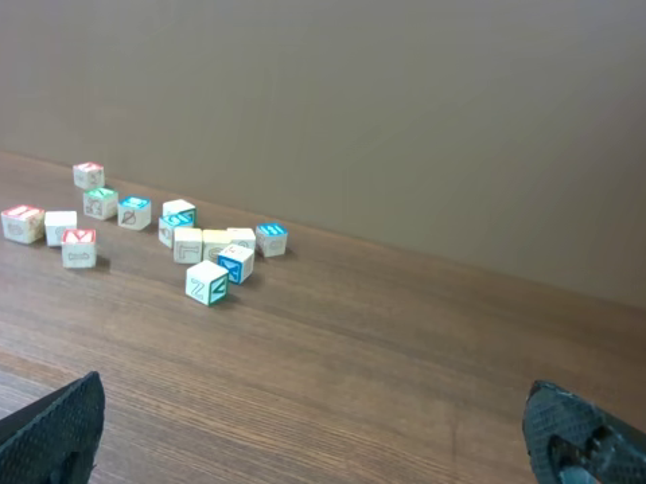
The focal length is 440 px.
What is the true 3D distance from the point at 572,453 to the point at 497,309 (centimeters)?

~48.4 centimeters

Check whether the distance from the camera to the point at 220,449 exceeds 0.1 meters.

yes

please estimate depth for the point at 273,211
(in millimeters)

Its depth is about 658 millimeters.

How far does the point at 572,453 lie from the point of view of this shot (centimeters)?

I'd say 7.9 centimeters.

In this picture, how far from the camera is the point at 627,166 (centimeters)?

The depth is 54.4 centimeters.

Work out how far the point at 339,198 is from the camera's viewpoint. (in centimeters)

63.1 centimeters.

